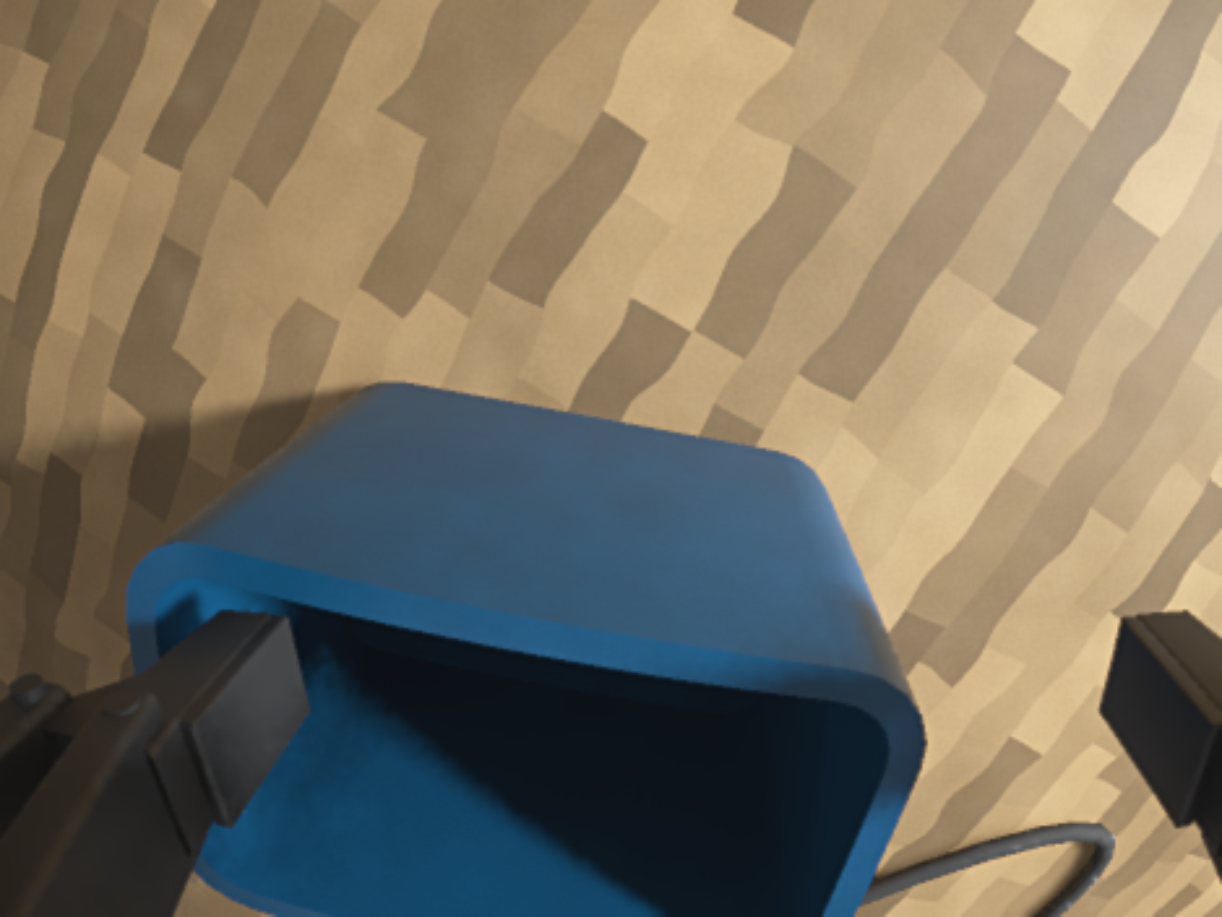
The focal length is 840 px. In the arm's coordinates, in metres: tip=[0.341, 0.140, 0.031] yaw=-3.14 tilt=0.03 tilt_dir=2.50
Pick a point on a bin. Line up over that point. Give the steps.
Bin: at (535, 741)
Where the gripper would land: (695, 464)
Offset right in the picture: about -0.034 m
Offset up in the picture: about -0.055 m
Picture right, in the arm's axes = (cos(yaw), sin(yaw)) = (cos(-3.14), sin(-3.14)) = (-1.000, -0.002)
Picture up, in the arm's axes = (-sin(yaw), cos(yaw)) = (0.002, -1.000)
Move = offset right * picture right + offset up * picture up = -0.034 * (-1.000, -0.002) + (-0.055) * (0.002, -1.000) = (0.034, 0.055) m
Goal = tip + move = (0.341, 0.140) + (0.034, 0.055) = (0.375, 0.195) m
Distance to move = sqrt(0.034^2 + 0.055^2) = 0.065 m
Lined up before moving (within 0.02 m)? 0.065 >= 0.02, so no
